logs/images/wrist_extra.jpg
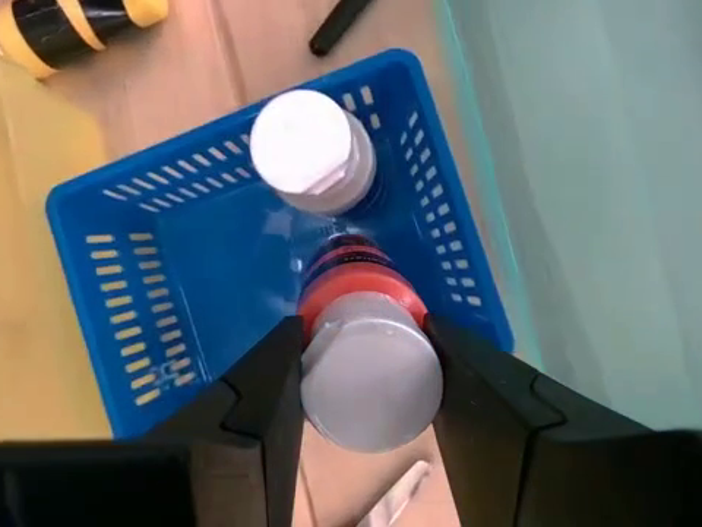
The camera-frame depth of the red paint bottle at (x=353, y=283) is 11.4 centimetres.
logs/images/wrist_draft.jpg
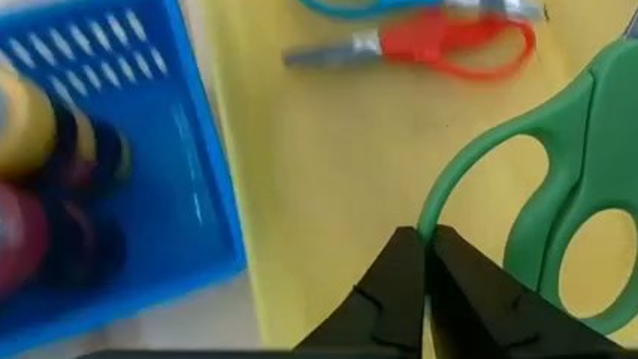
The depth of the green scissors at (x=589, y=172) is 9.9 centimetres.
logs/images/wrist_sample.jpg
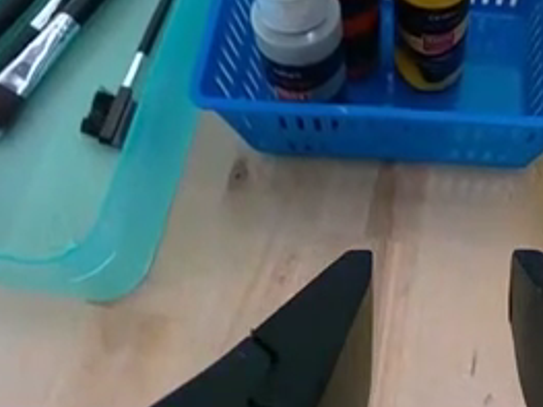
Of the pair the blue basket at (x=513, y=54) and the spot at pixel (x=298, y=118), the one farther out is the blue basket at (x=513, y=54).
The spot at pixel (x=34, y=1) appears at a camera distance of 36.8 centimetres.
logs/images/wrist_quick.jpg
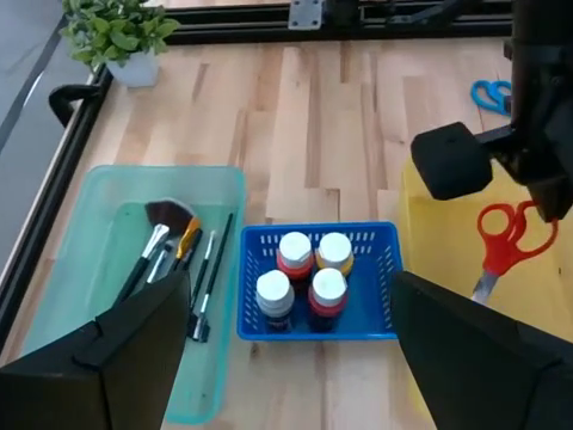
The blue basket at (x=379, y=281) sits 41.5 centimetres from the camera.
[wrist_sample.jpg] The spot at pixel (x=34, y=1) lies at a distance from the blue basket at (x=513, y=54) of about 25.0 centimetres.
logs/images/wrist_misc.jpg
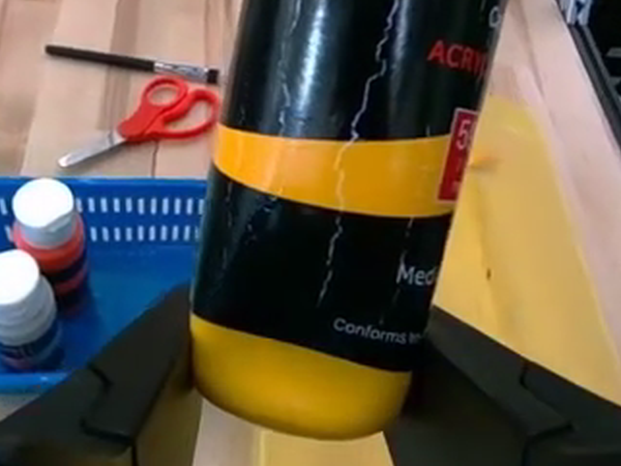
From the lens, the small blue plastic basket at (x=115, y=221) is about 35.9 centimetres away.
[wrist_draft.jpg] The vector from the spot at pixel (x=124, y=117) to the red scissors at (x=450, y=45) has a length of 15.7 centimetres.
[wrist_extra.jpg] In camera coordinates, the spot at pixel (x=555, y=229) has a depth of 21.1 centimetres.
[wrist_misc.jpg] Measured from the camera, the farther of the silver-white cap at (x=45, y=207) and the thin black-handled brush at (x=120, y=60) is the thin black-handled brush.
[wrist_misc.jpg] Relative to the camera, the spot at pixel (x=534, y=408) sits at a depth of 6.8 centimetres.
